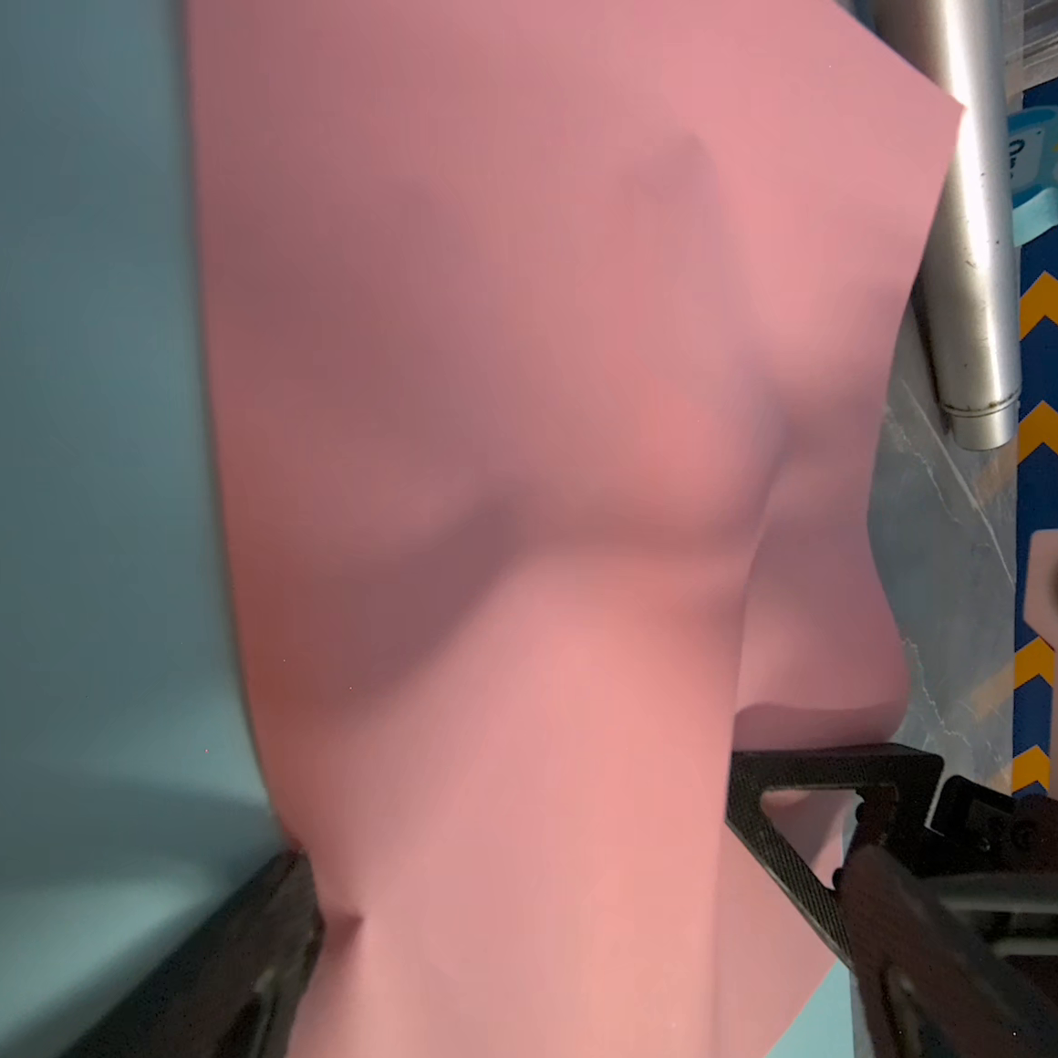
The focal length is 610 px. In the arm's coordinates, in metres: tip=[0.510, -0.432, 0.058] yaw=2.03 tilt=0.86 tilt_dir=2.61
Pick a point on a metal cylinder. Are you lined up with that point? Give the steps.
Metal cylinder: pixel (942, 36)
Spot straight below the gripper: (481, 819)
Offset right in the picture ≈ 0.151 m
Offset up in the picture ≈ 0.193 m
Picture right, in the arm's axes = (cos(yaw), sin(yaw)) = (cos(2.03), sin(2.03)) = (-0.443, 0.896)
Picture up, in the arm's axes = (-sin(yaw), cos(yaw)) = (-0.896, -0.443)
Move = offset right × picture right + offset up × picture up = 0.151 × (-0.443, 0.896) + 0.193 × (-0.896, -0.443) = (-0.240, 0.050) m
New position = tip + move = (0.510, -0.432) + (-0.240, 0.050) = (0.270, -0.382) m
Distance to move = √((-0.240)² + 0.050²) = 0.245 m
Lined up (within 0.02 m)? 0.245 ≥ 0.02, so no
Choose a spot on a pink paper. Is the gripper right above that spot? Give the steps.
Pink paper: pixel (565, 230)
Spot straight below the gripper: (481, 819)
Offset right in the picture ≈ 0.008 m
Offset up in the picture ≈ 0.100 m
Picture right, in the arm's axes = (cos(yaw), sin(yaw)) = (cos(2.03), sin(2.03)) = (-0.443, 0.896)
Picture up, in the arm's axes = (-sin(yaw), cos(yaw)) = (-0.896, -0.443)
Move = offset right × picture right + offset up × picture up = 0.008 × (-0.443, 0.896) + 0.100 × (-0.896, -0.443) = (-0.093, -0.037) m
New position = tip + move = (0.510, -0.432) + (-0.093, -0.037) = (0.417, -0.469) m
Distance to move = √((-0.093)² + (-0.037)²) = 0.100 m
Lined up (within 0.02 m)? 0.100 ≥ 0.02, so no
